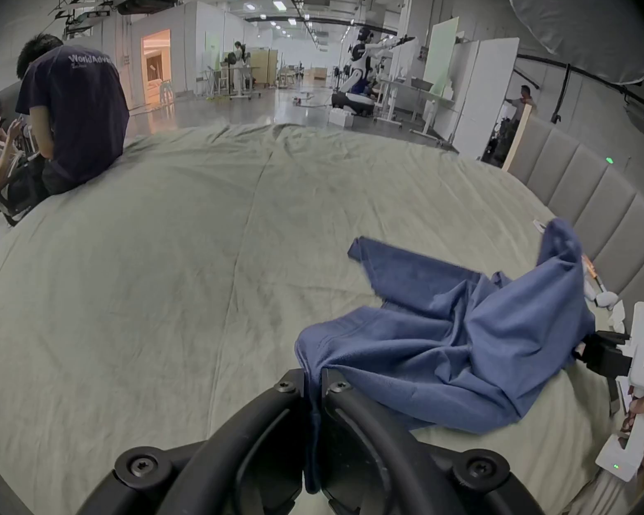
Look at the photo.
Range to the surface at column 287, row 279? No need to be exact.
About 0.28 m from the camera.
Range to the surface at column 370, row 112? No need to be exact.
About 3.41 m from the camera.
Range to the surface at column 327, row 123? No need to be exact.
About 2.88 m from the camera.
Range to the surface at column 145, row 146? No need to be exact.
About 0.63 m from the camera.
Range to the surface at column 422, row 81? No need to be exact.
About 2.70 m from the camera.
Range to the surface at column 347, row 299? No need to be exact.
About 0.27 m from the camera.
